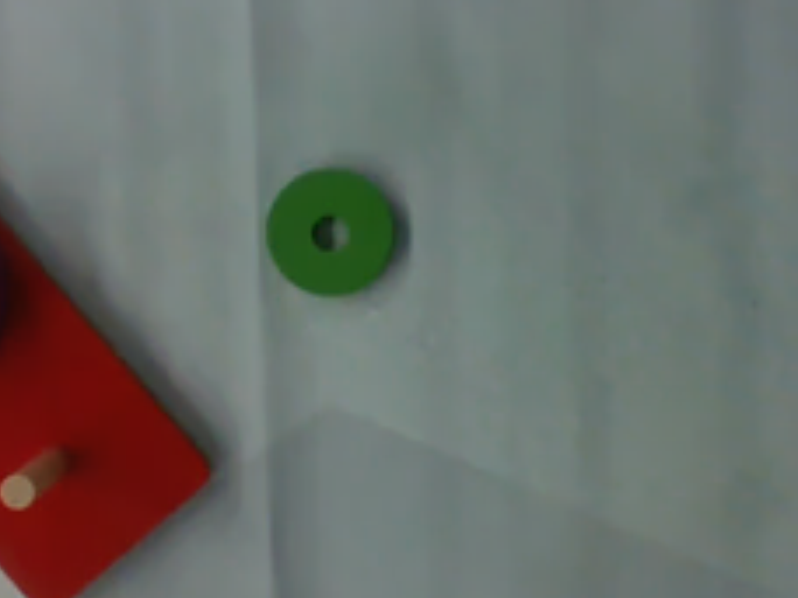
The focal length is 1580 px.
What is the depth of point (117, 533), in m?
0.412
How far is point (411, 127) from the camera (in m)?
0.421
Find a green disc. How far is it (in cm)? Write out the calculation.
Location: (330, 232)
Endpoints: (267, 232), (393, 232)
Apparent size = 393 - 267 = 126 px
Real size ~ 3.3 cm
Depth = focal length * real size / apparent size = 1580 * 3.3 / 126 = 41.4 cm
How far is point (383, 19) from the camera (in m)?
0.421
